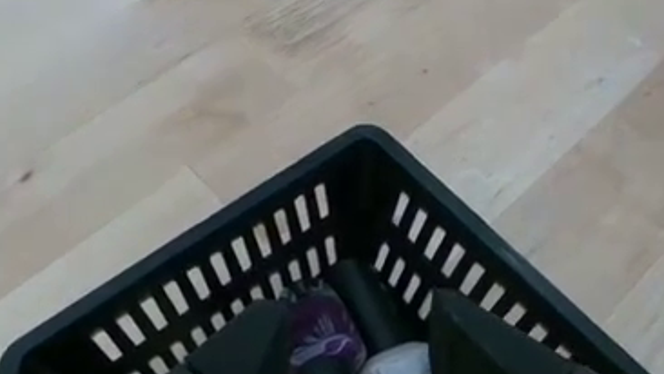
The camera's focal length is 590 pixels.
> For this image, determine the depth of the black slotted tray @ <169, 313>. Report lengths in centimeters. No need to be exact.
about 15 cm
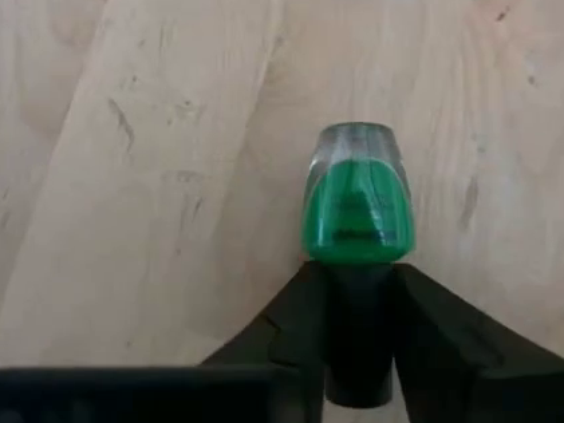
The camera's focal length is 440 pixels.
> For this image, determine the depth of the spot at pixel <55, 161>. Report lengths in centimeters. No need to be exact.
about 11 cm
